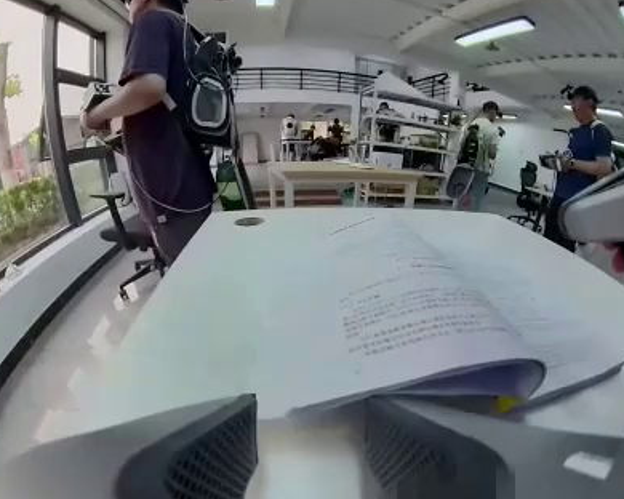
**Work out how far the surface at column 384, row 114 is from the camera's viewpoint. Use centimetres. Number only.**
367.2

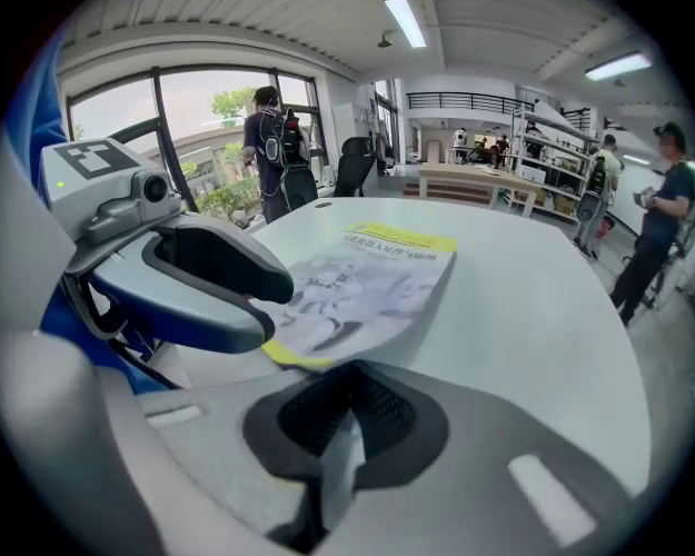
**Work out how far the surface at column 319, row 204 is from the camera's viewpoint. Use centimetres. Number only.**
54.2

